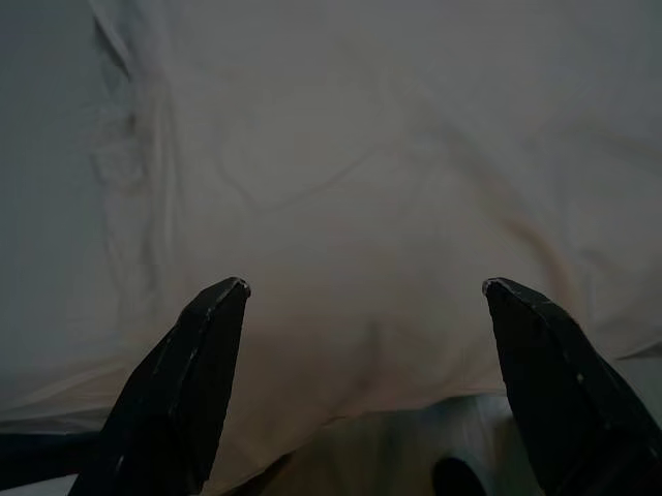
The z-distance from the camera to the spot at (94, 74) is 15.0in.
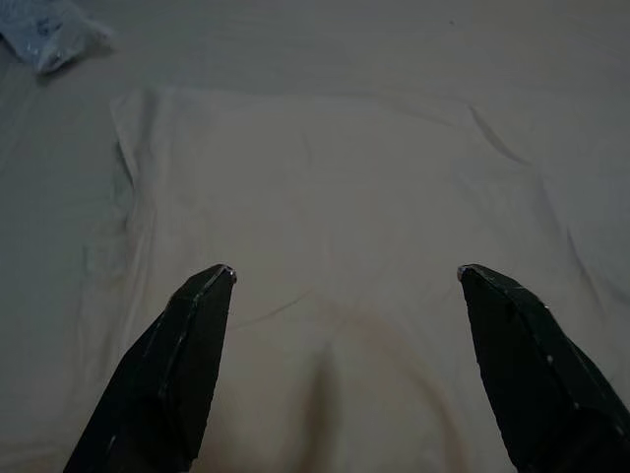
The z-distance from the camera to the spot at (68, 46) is 24.1in.
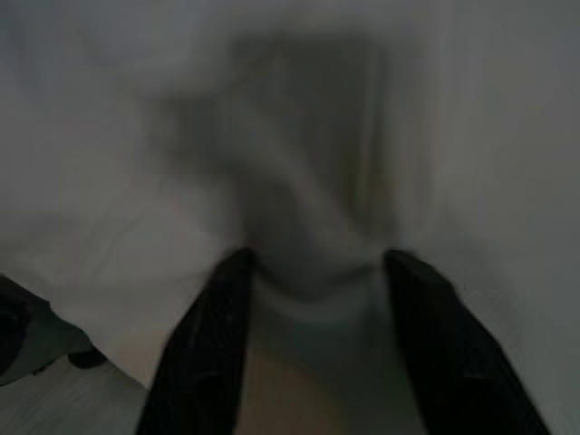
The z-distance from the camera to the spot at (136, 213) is 4.4in.
